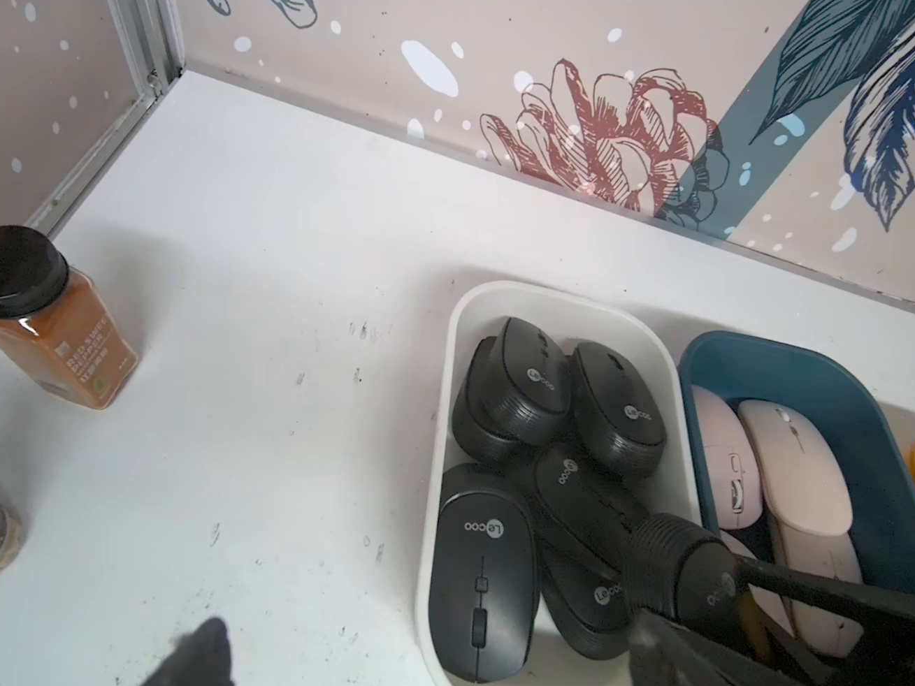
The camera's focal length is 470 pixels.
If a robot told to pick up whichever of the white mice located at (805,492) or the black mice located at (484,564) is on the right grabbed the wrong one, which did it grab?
the black mice
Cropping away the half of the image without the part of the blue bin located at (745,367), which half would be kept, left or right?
right
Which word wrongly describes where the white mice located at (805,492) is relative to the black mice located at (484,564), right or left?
left
